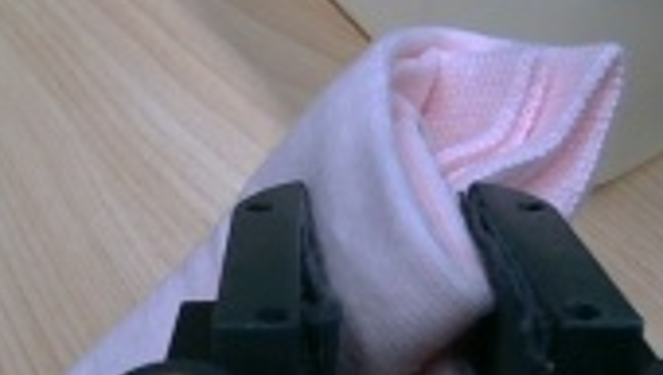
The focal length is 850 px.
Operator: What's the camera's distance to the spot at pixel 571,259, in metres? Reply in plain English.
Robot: Relative to the camera, the spot at pixel 571,259 sits at a depth of 0.083 m.
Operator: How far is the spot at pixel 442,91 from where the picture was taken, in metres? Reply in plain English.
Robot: The spot at pixel 442,91 appears at a camera distance of 0.116 m.
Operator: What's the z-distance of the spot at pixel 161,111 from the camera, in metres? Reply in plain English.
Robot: Relative to the camera, the spot at pixel 161,111 sits at a depth of 0.239 m.
